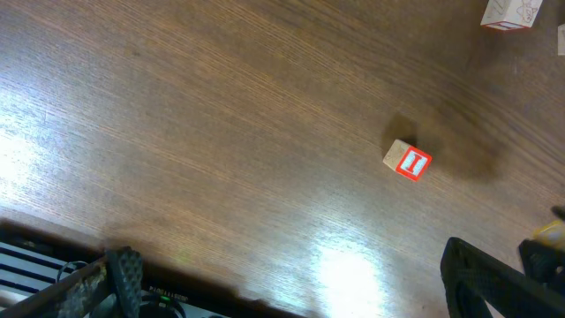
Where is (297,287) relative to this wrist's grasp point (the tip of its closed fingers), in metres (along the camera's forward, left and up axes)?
(0.272, -0.019, -0.131)

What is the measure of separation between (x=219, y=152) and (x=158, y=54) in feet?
0.36

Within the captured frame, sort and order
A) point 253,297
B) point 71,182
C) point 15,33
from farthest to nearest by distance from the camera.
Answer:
1. point 253,297
2. point 71,182
3. point 15,33

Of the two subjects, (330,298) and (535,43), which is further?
(330,298)

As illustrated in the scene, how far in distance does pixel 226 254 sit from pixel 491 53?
1.202ft

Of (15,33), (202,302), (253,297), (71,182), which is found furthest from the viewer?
(253,297)

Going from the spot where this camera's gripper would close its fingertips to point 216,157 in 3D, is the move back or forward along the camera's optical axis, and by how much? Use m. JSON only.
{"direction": "forward", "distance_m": 0.208}

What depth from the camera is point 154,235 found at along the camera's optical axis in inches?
12.81

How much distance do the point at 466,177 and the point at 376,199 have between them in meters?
0.11

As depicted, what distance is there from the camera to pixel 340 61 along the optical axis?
0.28m

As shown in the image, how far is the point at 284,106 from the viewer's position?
0.29 m

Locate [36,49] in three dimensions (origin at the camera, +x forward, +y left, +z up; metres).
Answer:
(0.256, 0.222, 0.099)

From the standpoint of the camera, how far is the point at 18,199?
0.30m

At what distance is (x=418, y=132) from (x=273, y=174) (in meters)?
0.17

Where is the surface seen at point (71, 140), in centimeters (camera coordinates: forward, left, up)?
(28.4, 21.1, 2.0)

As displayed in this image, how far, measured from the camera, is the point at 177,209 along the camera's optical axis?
318 millimetres

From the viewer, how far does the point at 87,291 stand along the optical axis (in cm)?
6.7

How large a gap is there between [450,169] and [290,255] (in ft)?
0.71

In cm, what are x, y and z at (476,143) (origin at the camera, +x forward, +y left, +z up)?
(32.8, -22.3, 1.9)

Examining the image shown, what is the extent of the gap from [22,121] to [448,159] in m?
0.45

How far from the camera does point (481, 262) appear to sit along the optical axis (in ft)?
0.24

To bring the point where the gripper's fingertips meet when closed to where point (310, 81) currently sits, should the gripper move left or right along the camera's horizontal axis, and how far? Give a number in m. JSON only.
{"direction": "right", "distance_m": 0.029}

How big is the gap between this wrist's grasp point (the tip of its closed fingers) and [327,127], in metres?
0.23

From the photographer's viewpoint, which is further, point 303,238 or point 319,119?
point 303,238

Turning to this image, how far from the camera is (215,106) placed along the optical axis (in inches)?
11.30

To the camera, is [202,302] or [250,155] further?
[202,302]

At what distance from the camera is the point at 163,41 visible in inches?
10.40
